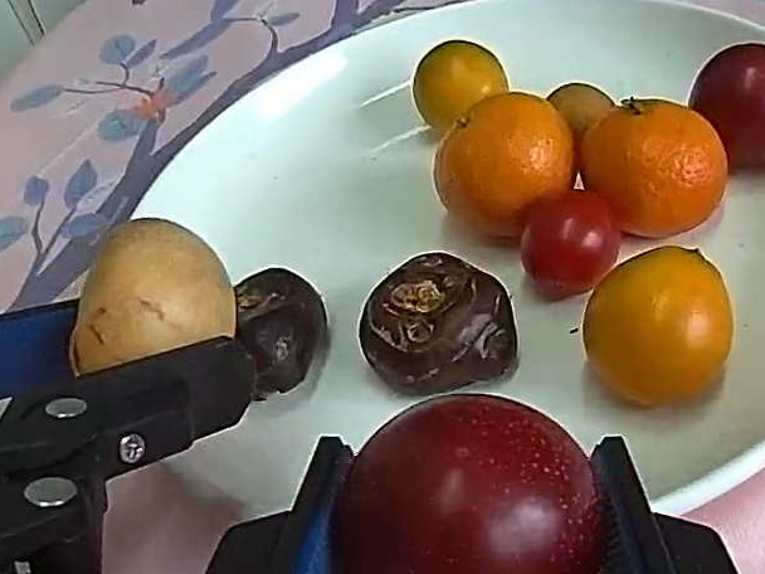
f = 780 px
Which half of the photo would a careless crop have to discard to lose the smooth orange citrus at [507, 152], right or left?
right
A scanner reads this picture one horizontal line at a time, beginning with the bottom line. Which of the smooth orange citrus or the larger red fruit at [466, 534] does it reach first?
the larger red fruit
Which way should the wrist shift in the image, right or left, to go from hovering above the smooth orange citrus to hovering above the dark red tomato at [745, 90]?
right
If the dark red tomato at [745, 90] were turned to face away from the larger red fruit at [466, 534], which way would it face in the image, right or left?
right
